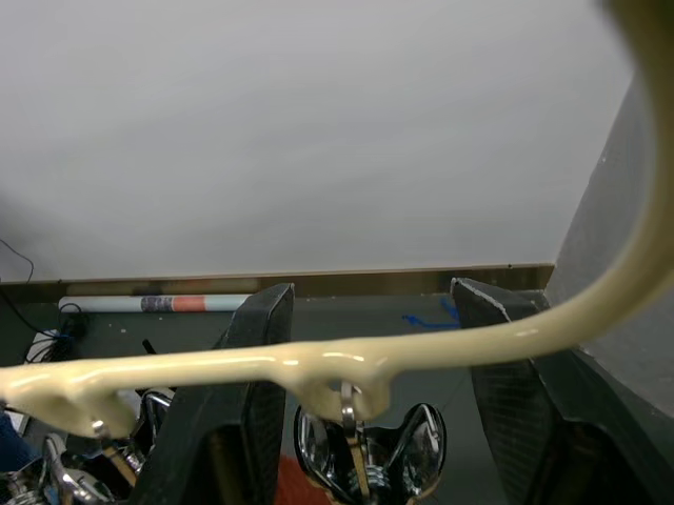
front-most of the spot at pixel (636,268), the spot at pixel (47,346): the spot at pixel (636,268)
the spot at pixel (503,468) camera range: 3.0in
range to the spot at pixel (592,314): 2.7in
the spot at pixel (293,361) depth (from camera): 2.5in
